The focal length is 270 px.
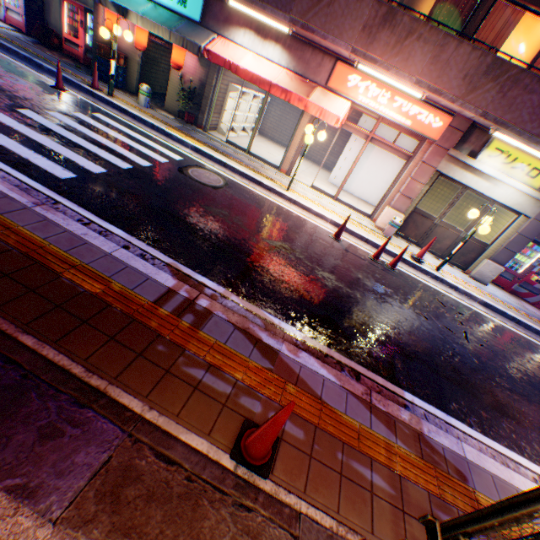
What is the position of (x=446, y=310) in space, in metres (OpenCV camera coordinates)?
(4.93, 1.12, 7.54)

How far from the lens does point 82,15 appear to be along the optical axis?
11297 millimetres

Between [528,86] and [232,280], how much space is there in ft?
29.6

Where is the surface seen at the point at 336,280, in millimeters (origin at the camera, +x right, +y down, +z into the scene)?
(1550, 247, 6320)

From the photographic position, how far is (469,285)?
9.41m

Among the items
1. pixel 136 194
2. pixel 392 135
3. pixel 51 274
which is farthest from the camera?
pixel 392 135

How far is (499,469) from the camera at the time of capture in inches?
141

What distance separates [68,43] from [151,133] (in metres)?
7.78

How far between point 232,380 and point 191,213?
415 cm

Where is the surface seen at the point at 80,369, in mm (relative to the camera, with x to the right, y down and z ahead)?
(-1770, 934, 2523)

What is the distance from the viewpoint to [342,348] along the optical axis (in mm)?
4531

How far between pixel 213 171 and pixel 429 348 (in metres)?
7.74

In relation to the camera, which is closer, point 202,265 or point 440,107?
point 202,265

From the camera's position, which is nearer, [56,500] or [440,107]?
[56,500]

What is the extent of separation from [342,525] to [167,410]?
6.11ft

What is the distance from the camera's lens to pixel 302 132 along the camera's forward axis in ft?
33.5

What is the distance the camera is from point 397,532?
8.25 ft

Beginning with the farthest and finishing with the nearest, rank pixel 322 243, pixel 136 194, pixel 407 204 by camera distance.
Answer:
pixel 407 204 > pixel 322 243 > pixel 136 194

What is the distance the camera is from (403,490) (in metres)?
2.85

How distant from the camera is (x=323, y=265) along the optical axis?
21.9 ft

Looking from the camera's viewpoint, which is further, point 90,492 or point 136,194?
point 136,194

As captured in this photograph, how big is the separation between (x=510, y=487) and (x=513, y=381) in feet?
11.2

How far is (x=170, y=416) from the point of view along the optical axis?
2.52 metres
